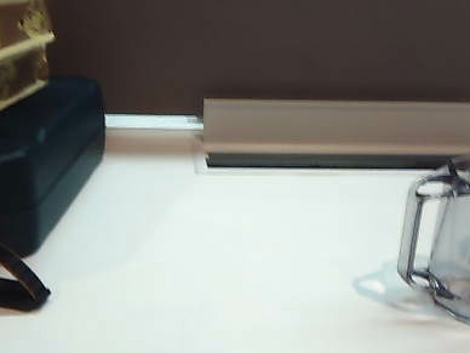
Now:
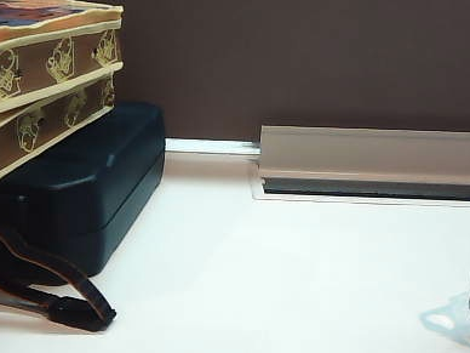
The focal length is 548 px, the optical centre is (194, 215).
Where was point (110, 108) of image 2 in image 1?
[44, 83]
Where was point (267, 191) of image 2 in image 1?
[210, 165]
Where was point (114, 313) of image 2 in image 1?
[48, 292]
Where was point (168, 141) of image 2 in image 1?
[109, 117]
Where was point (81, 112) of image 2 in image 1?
[12, 86]
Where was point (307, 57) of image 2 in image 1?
[247, 29]
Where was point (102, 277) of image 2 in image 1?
[36, 256]
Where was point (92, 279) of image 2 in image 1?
[25, 259]
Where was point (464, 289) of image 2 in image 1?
[395, 254]
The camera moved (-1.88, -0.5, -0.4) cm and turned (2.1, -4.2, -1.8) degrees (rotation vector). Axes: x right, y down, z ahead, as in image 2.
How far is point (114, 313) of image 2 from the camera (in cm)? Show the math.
Same point in image 1: (48, 292)
Lens distortion: small
Corrected for the turn = (48, 292) rotated by (-2.1, 4.2, 1.8) degrees = (87, 307)
Shift in x = 87 - 114 = -27 px
Pixels from centre = 87 - 194 = -107 px
Depth = (focal length * move right - pixels from centre * move ahead) / shift = (548 * (-1.88) - (-107) * (-0.4)) / (-27) = (-1030.24 - 42.8) / (-27) = -1073.04 / (-27) = 39.7 cm
